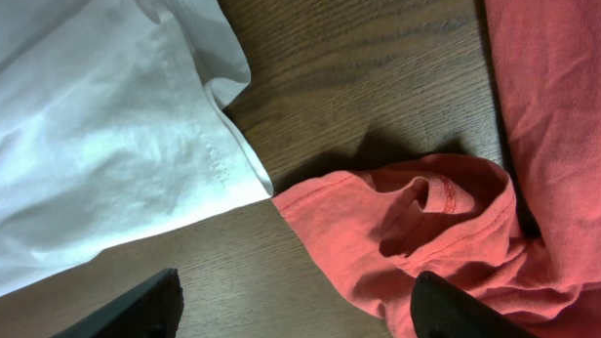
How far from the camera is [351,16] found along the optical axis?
150 mm

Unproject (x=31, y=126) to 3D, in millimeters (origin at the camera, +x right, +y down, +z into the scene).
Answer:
(-165, -26, 190)

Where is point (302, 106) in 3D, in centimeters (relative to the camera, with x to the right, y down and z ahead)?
(0.1, -3.3, 17.1)

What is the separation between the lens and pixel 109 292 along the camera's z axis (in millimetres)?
261

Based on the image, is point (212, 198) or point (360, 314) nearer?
point (212, 198)

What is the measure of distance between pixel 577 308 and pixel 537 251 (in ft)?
0.151

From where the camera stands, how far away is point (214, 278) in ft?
0.773

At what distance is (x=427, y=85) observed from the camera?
15.7cm

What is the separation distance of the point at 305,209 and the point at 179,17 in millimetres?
123

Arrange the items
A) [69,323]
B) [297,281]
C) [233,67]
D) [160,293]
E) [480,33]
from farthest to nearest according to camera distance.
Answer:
[69,323] → [297,281] → [233,67] → [480,33] → [160,293]

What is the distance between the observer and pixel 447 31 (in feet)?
0.480

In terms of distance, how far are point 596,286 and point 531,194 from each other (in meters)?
0.069

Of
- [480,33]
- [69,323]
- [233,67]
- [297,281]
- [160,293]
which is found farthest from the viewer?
[69,323]

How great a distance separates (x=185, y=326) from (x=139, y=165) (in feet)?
0.520

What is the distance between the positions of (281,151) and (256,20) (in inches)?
2.78

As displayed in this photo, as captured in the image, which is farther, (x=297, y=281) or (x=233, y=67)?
(x=297, y=281)

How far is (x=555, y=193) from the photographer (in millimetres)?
150

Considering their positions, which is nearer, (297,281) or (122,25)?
(122,25)

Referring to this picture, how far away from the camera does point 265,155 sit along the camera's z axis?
187 mm

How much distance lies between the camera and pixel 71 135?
19.0cm

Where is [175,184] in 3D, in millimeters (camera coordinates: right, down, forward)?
(-70, 8, 176)

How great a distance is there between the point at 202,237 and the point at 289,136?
0.329 ft

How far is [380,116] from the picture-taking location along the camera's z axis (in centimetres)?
16.7
